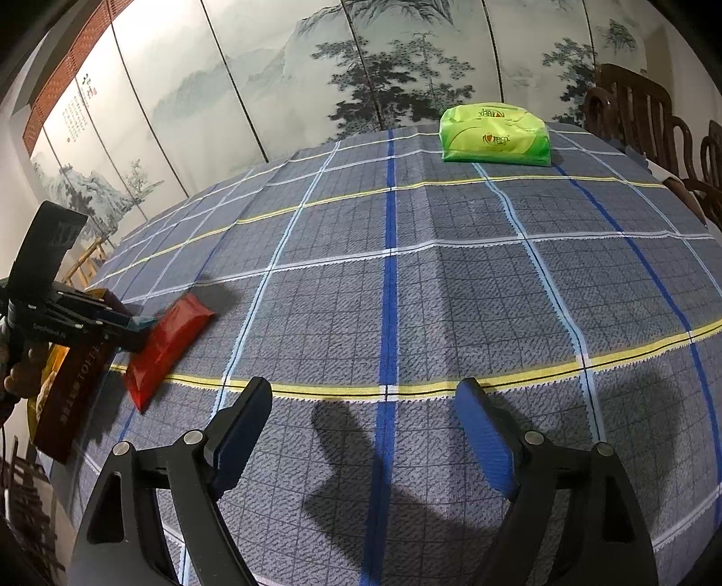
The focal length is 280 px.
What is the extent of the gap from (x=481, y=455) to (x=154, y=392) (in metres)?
0.228

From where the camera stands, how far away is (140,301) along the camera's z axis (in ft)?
0.927

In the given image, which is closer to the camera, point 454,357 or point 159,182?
point 454,357

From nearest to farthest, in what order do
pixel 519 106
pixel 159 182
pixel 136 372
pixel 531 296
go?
pixel 531 296
pixel 136 372
pixel 519 106
pixel 159 182

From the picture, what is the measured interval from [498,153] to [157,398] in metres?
0.409

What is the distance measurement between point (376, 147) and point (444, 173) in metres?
0.177

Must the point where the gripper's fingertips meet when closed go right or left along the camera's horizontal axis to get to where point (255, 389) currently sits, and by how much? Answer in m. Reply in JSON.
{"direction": "left", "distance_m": 0.043}

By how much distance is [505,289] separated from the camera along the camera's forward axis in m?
0.153

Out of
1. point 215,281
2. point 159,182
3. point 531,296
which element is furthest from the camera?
point 159,182

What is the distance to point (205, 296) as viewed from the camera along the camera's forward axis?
0.234 meters

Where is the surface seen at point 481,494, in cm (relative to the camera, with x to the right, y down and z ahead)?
(4.9, 7.7, 8.7)

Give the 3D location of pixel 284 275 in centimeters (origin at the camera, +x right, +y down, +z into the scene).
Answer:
(-6.2, -2.5, 21.8)

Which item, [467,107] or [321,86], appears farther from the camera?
[321,86]

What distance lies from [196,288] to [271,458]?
0.203 meters

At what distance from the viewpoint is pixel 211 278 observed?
0.833 feet

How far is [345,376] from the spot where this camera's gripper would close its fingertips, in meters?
0.017

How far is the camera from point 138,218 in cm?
126.4

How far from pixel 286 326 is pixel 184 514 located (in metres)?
0.143

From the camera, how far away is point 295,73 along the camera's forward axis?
28.04 inches

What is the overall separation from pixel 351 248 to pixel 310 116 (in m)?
0.930

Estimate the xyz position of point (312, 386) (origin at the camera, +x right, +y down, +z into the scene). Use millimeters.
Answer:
(-26, 43, 144)

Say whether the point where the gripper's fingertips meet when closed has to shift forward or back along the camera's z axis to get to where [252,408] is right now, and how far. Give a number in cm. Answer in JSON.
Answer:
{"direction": "back", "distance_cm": 3.6}

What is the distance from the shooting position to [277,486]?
0.110 metres

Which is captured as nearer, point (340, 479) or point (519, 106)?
point (340, 479)

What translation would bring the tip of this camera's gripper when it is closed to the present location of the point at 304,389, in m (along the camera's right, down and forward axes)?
(-0.032, 0.009, 0.015)

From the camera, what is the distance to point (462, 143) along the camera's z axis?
0.264 meters

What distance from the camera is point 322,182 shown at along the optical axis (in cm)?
33.8
